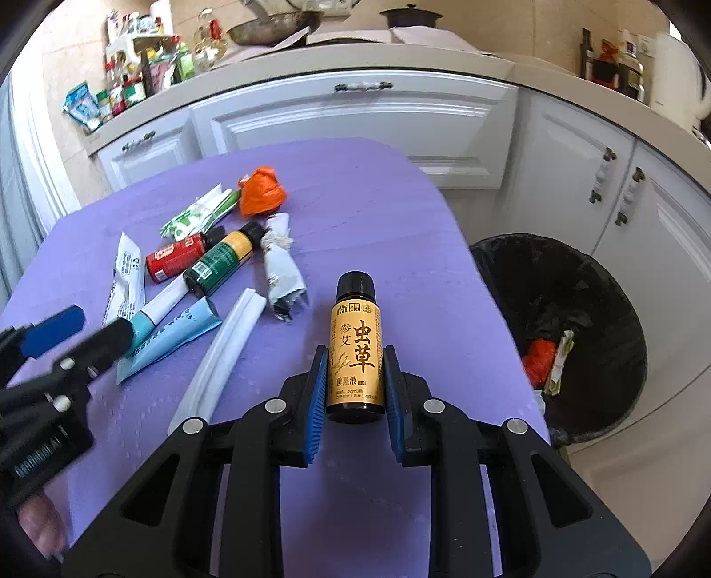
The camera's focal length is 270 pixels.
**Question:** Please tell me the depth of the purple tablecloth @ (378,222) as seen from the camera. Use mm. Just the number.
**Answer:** 207

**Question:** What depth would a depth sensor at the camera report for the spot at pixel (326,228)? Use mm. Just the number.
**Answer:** 208

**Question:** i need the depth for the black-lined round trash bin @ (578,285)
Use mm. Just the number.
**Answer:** 294

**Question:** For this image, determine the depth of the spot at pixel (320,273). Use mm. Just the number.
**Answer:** 173

